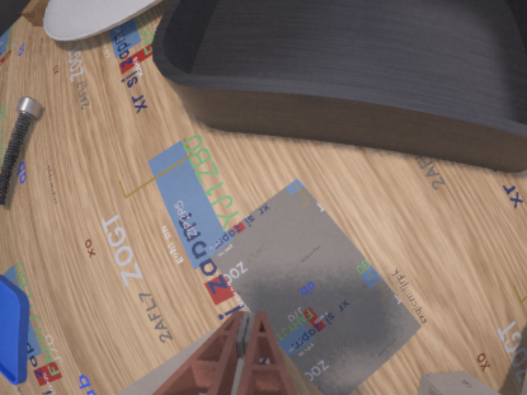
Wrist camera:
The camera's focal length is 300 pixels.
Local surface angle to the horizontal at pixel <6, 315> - 0 deg
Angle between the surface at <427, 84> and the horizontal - 0 deg
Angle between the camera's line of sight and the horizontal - 75 deg
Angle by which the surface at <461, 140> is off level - 90 deg
